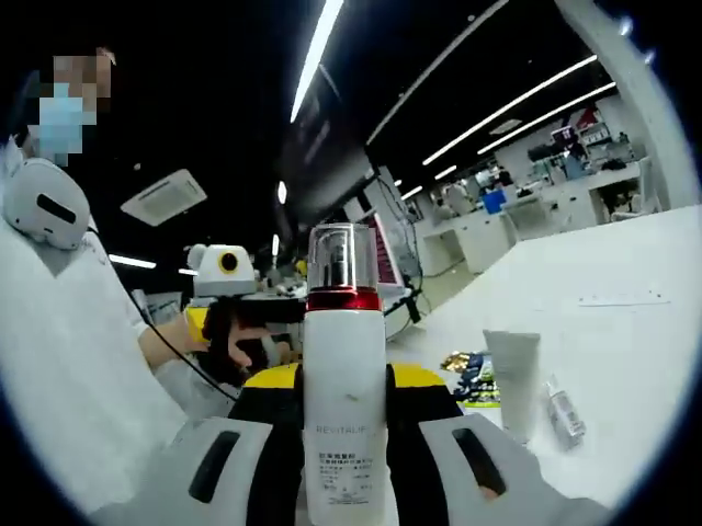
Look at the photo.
please estimate depth for the white pump bottle at (343,416)
Use millimeters.
83 mm
please estimate depth for pixel (320,254)
Use millimeters.
116 mm
please estimate depth for pixel (539,290)
Use millimeters.
474 mm
please estimate depth for the white tube at (511,384)
Use millimeters.
156 mm
